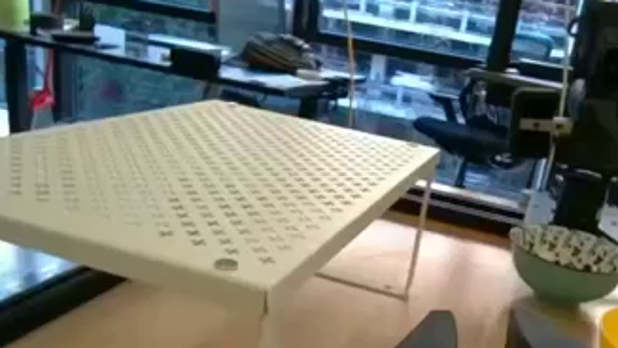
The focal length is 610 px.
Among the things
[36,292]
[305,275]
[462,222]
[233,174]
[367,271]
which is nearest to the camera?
[305,275]

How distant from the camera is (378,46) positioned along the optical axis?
3216mm

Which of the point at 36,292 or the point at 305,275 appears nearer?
the point at 305,275

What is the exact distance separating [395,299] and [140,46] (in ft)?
7.384

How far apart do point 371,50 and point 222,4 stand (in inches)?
32.59

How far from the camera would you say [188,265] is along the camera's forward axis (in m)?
0.261

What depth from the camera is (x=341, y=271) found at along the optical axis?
0.610m

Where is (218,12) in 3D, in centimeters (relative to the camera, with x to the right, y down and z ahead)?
(-45.6, -84.3, 343.0)

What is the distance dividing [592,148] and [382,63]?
272.7 cm

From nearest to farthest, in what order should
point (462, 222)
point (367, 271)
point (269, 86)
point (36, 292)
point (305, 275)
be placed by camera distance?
point (305, 275) → point (36, 292) → point (367, 271) → point (462, 222) → point (269, 86)

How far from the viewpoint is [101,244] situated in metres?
0.278

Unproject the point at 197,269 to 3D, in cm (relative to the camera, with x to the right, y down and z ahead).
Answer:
(-4.4, 4.0, 25.9)

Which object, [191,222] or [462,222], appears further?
[462,222]

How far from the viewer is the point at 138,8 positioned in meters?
3.661

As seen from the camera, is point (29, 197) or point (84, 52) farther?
point (84, 52)

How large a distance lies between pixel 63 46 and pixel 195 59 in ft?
1.559

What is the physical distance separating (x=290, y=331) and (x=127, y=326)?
0.398 feet

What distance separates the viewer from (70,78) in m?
3.384

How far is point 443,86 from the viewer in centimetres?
311.3

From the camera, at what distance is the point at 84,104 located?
11.081 ft

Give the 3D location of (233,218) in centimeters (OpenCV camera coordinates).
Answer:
(-3.5, 2.2, 30.7)

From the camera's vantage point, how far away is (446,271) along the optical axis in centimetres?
63.6

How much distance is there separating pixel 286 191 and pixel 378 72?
2.952m
